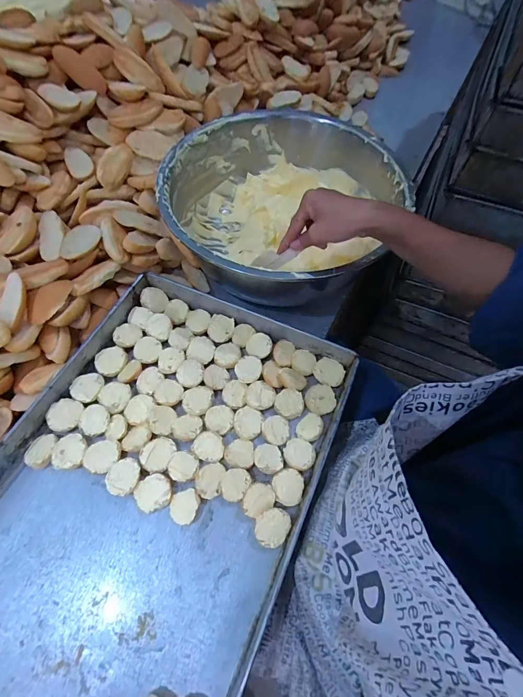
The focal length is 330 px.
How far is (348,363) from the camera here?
493 millimetres

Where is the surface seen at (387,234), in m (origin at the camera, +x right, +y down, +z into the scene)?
(0.143, -0.130, 0.376)

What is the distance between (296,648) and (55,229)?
0.64 meters

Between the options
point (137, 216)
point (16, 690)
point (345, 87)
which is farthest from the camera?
point (345, 87)

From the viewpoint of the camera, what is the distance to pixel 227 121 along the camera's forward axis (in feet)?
1.88

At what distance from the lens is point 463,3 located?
1.17 metres

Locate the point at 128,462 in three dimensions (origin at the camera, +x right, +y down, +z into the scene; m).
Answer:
(-0.169, 0.145, 0.418)

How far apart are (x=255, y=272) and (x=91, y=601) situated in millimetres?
428

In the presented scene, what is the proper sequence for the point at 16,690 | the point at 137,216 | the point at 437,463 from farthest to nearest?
the point at 137,216 > the point at 16,690 > the point at 437,463

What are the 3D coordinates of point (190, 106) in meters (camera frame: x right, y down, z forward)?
(-0.128, -0.439, 0.597)

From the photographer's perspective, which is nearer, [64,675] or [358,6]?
[64,675]

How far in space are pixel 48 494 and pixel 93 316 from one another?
248 mm

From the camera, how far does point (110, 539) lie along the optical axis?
39.8 cm

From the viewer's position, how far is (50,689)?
13.17 inches

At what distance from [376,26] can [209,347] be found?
1139 millimetres

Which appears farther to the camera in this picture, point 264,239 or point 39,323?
point 264,239

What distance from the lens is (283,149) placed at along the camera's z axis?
63.4 cm

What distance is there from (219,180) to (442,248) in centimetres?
44.6

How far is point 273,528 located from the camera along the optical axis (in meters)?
0.39

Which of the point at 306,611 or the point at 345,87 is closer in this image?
the point at 306,611

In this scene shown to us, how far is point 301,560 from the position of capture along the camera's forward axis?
1.213 ft

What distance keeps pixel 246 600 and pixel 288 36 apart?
1.06 meters

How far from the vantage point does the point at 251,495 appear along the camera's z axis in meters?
0.40
